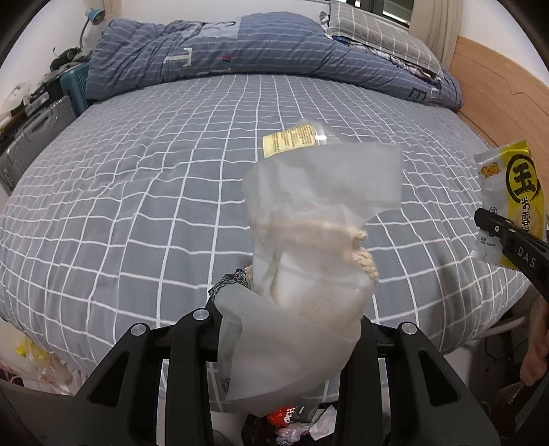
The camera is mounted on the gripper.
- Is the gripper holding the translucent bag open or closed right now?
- It looks closed on the bag.
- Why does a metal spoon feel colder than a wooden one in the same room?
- Metal conducts heat away from your hand faster than wood does.
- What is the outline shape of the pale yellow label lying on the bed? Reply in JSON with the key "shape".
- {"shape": "rectangle"}
- Depth comparison between pixel (411, 292) and the frosted white pouch at (315, 247): which is farther?
- pixel (411, 292)
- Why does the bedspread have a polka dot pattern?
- It doesn't; it has a wavy line pattern.
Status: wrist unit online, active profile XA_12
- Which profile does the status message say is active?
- XA_12
